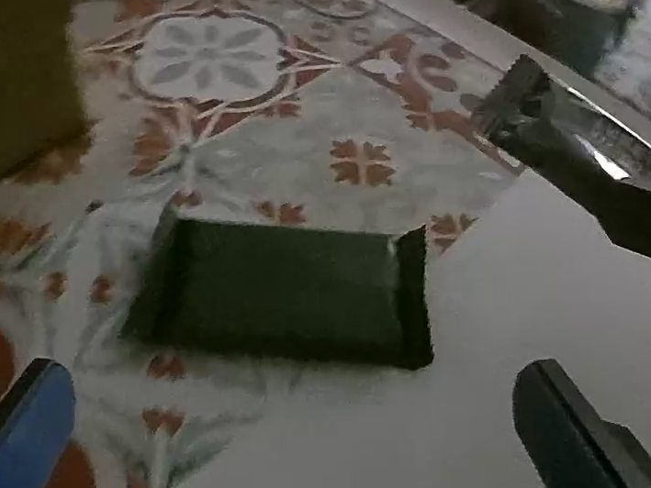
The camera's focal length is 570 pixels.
If this photo were flipped top-to-bottom, on which side would the green packet at column 220, row 286 appear, right or left? Return JSON.
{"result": "left"}
If the hand sits mid-frame, which side of it, right or left, has more room to spare because of the green packet at column 220, row 286? Return JSON.
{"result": "right"}
